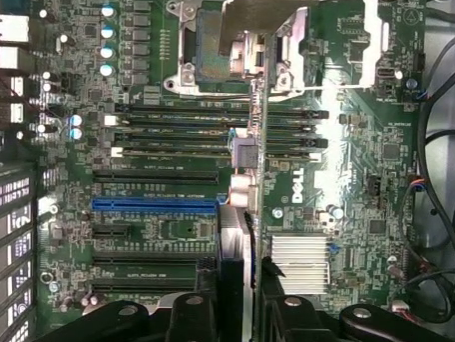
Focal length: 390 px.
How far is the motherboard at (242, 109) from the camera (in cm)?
28.5
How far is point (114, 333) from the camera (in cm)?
9.3
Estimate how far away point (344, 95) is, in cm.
29.3
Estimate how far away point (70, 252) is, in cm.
29.0
